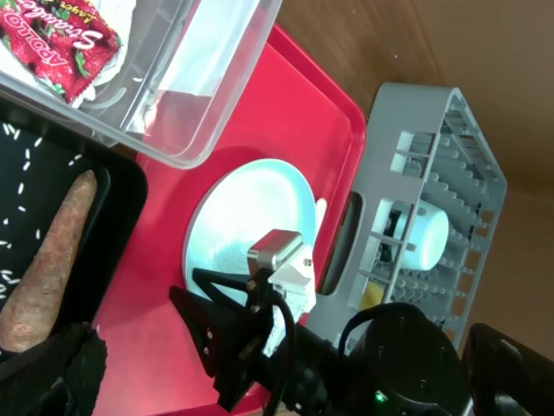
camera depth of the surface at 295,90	41.0 cm
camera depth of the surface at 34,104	22.6 cm
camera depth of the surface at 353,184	52.7 cm
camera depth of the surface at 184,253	34.6 cm
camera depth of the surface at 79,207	26.0 cm
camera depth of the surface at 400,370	20.8 cm
